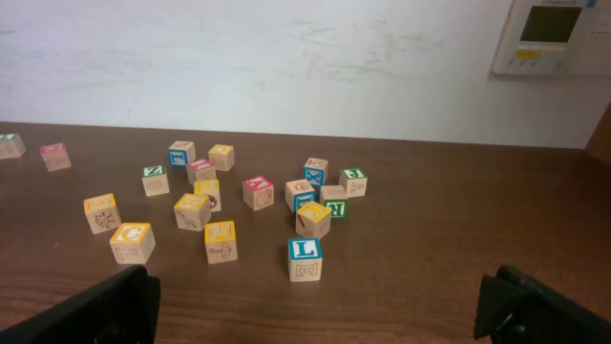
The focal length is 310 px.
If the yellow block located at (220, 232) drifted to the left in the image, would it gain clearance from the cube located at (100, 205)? no
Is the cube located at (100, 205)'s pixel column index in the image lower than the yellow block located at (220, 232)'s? yes
